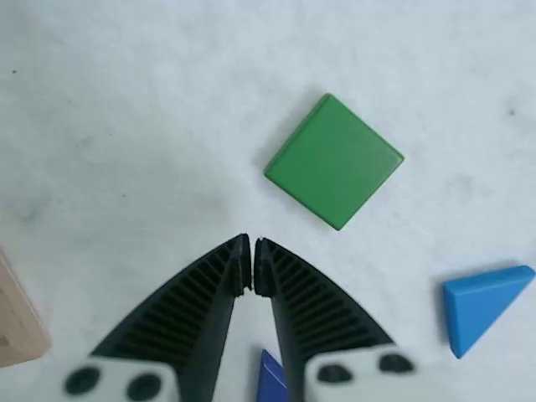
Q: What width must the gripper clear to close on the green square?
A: 37 mm
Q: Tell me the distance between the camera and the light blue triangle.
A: 155 mm
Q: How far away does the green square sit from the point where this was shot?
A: 136 mm
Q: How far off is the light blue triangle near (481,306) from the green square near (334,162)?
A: 87 mm
